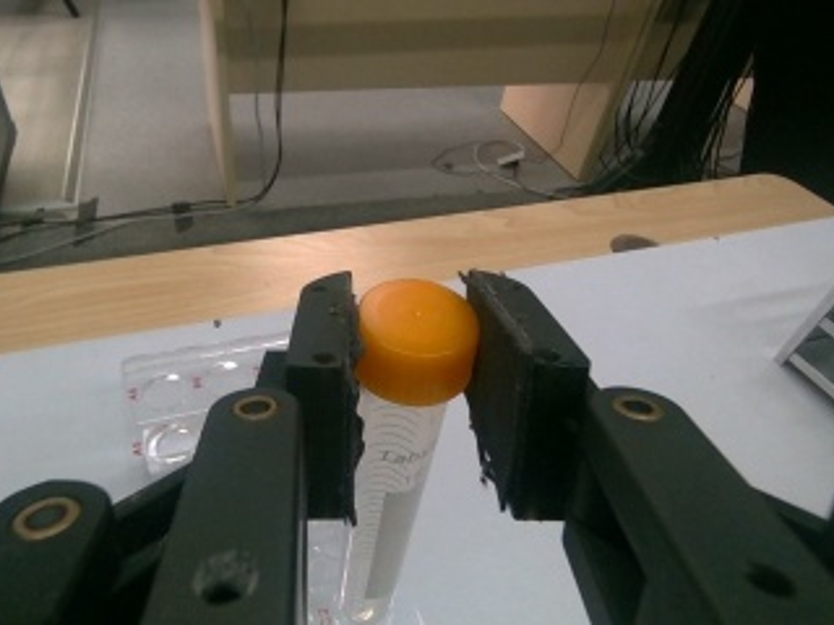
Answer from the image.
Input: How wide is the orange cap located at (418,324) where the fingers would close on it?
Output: 19 millimetres.
